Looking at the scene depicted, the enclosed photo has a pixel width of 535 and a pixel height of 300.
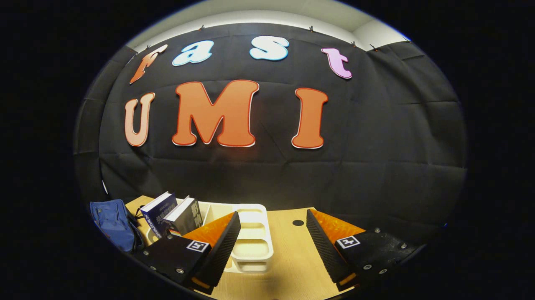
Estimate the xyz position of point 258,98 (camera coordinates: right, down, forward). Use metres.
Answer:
(-0.037, -0.240, 0.477)

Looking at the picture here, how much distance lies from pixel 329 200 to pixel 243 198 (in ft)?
1.51

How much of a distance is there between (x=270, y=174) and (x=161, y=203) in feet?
1.42

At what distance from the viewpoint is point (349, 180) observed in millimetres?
613

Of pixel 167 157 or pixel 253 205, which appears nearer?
pixel 253 205

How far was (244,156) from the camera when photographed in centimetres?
52.2

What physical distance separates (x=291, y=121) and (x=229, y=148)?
278mm

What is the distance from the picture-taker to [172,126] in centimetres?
44.6

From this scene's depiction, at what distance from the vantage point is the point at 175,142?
1.514ft

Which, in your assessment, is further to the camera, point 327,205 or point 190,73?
point 327,205

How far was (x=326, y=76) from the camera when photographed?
51.2 centimetres

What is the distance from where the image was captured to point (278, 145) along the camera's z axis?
1.736ft

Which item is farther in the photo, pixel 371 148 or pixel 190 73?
pixel 371 148

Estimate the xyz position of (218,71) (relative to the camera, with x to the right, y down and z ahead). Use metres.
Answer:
(-0.209, -0.397, 0.440)

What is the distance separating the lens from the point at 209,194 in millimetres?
552

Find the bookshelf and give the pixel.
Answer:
(250,237)

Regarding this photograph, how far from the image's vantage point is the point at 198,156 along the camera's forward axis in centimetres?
49.6

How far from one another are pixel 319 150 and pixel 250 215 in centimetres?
41.5
